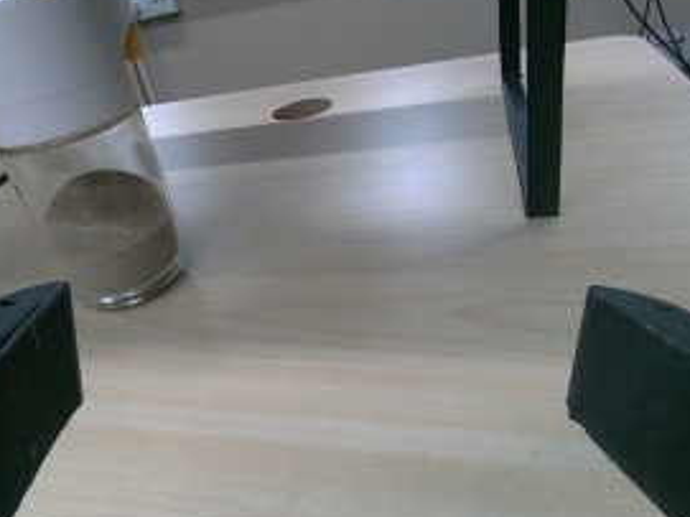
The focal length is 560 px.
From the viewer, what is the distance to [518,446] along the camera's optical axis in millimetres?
200

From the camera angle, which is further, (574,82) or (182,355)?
(574,82)

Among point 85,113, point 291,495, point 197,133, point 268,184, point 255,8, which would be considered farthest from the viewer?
point 255,8

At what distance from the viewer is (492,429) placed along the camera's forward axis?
20.8cm

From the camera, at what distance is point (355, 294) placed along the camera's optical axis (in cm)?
28.8

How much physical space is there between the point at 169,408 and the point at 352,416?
0.263 ft

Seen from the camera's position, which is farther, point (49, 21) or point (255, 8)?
point (255, 8)

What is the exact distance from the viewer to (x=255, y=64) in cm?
153.8

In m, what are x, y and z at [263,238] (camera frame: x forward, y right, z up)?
(0.351, -0.053, 0.013)

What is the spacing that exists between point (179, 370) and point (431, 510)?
13.0cm

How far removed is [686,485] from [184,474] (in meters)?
0.17

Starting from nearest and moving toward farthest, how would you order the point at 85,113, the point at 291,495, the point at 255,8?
the point at 291,495 → the point at 85,113 → the point at 255,8

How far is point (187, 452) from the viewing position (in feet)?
0.69

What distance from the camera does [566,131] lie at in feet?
1.39

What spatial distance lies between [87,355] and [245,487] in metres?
0.13

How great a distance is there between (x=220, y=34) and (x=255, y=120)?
1086 millimetres

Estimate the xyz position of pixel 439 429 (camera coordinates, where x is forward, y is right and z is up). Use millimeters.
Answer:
(210, 34, -63)

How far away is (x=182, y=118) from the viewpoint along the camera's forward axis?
624 mm

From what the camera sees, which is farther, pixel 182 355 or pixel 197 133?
pixel 197 133

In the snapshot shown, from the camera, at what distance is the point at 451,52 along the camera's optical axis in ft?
4.60

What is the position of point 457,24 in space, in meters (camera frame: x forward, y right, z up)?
(1.362, 0.259, 0.554)

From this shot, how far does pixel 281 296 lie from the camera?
0.29 metres

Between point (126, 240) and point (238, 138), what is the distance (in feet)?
0.88
